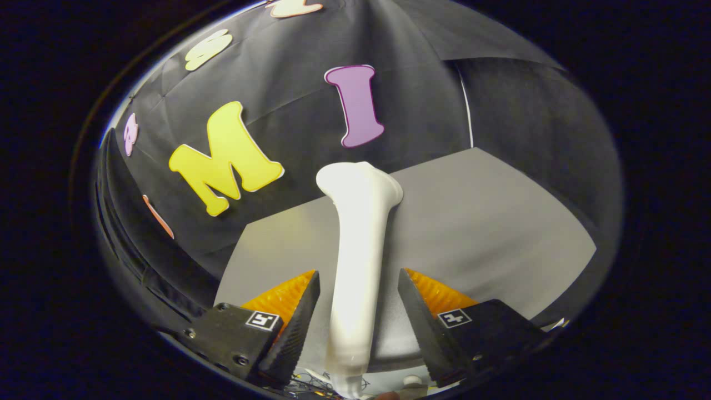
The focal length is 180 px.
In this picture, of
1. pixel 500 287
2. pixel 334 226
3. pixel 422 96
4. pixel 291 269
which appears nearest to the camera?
pixel 500 287

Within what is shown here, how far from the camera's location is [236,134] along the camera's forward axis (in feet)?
1.182

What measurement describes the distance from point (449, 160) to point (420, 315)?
1.033 feet

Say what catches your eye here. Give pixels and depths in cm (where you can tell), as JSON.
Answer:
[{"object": "white garment steamer", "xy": [358, 250]}, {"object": "grey table", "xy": [500, 222], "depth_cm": 16.4}]

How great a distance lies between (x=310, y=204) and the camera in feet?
1.140

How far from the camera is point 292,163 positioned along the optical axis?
48.6cm

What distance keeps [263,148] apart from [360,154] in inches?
12.10

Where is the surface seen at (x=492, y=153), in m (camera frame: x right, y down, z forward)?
(0.432, -0.203, 0.454)

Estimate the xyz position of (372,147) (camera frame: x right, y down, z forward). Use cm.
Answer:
(4.1, -22.8, 57.4)

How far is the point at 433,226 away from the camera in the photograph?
0.653 feet

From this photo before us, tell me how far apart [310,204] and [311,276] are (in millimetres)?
236

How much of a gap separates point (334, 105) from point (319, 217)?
374 millimetres

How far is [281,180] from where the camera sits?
49.7 centimetres

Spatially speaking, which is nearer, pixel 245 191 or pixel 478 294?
pixel 478 294

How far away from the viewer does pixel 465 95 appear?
0.392 metres

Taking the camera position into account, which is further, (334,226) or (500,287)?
(334,226)

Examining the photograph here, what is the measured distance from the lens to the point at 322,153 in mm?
513

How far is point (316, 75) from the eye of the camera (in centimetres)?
35.5
